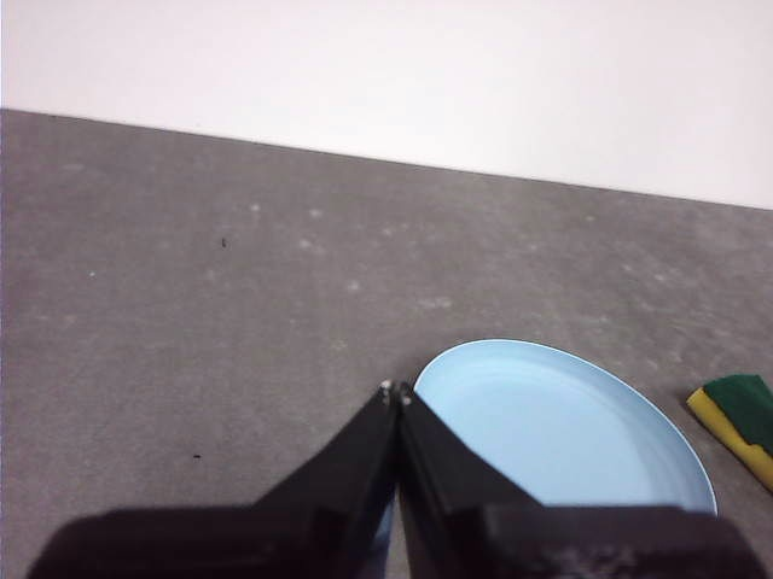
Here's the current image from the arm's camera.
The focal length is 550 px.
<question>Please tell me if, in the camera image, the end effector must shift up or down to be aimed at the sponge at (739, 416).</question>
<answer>down</answer>
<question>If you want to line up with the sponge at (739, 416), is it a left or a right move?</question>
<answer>right</answer>
